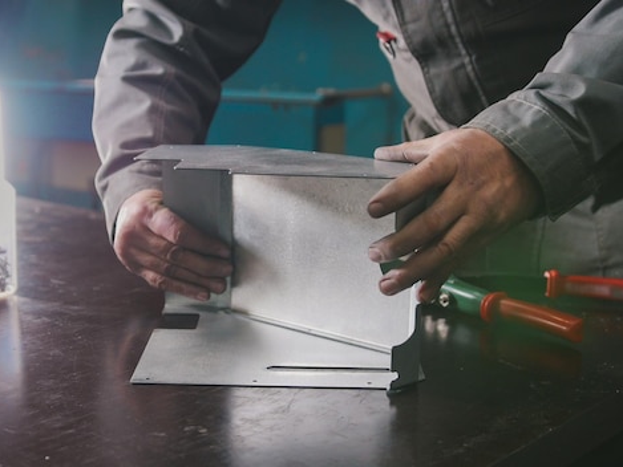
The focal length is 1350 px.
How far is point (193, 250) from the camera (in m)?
1.161
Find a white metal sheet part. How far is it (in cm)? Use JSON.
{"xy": [286, 273], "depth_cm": 110.9}
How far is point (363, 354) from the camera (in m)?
1.057
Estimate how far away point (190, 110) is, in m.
1.377
